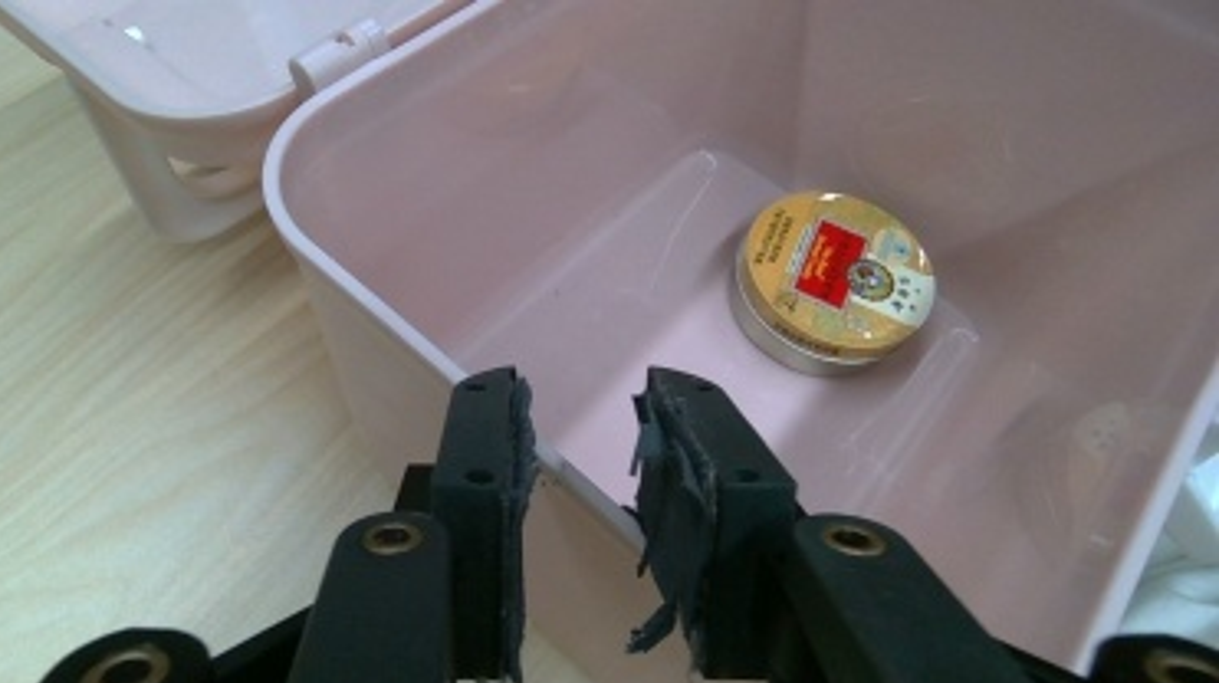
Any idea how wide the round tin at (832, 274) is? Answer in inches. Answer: Close to 2.5 inches.
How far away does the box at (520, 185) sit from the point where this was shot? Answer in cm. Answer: Its depth is about 22.0 centimeters.
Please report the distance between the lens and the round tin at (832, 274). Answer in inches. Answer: Estimated at 10.1 inches.
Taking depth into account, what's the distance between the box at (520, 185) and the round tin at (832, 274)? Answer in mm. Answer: Close to 120 millimeters.
